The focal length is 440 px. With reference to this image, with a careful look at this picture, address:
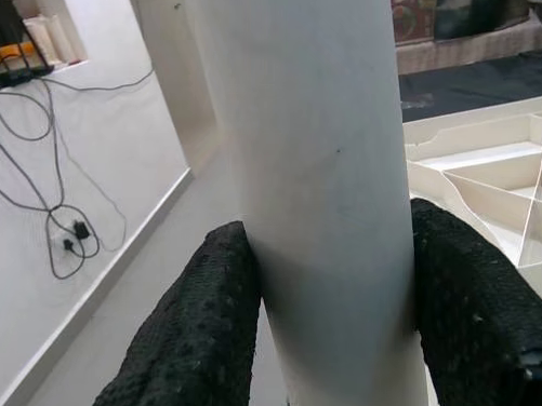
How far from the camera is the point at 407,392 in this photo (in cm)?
8.9

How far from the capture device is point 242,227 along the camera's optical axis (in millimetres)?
92

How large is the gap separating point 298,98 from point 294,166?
0.011 meters

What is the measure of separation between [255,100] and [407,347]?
0.055m

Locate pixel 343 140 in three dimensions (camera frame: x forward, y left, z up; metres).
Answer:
(0.069, -0.011, 0.010)

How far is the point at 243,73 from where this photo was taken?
0.069m

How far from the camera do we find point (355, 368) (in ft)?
0.279

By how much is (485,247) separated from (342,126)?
3.2cm

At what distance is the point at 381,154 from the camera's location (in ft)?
0.234

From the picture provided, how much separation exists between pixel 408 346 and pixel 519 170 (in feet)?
1.258

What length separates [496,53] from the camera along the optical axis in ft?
3.568

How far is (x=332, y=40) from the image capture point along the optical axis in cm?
6.4

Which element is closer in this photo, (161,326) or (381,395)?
(161,326)

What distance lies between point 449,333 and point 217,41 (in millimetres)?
59

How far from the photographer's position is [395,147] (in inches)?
2.91

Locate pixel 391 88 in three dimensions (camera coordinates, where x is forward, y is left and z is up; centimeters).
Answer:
(7.1, -2.0, 1.9)

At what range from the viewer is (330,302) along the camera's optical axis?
7.9cm

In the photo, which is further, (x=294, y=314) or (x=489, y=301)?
(x=294, y=314)

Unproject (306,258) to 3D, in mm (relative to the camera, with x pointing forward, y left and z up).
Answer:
(77, -6, -10)
